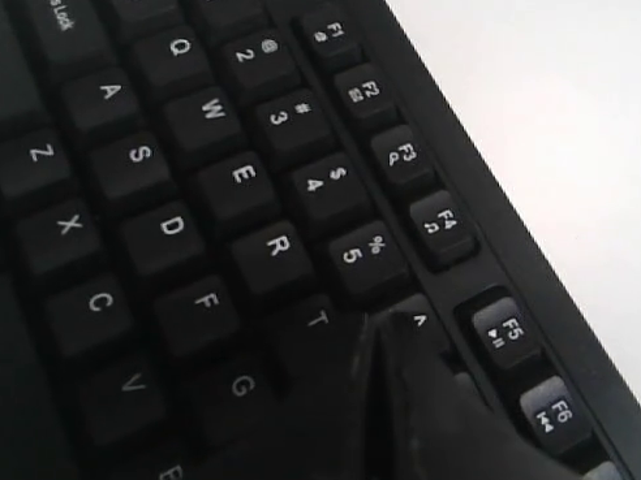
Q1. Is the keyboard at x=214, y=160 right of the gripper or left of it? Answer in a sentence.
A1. Compared with the jaws, the keyboard at x=214, y=160 is off to the left.

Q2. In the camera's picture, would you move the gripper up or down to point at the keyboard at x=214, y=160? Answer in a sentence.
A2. For the jaws to point directly at the keyboard at x=214, y=160, the camera frame direction is up.

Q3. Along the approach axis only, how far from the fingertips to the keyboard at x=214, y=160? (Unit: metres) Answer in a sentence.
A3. To be level with the keyboard at x=214, y=160, the gripper must still advance 0.044 meters.

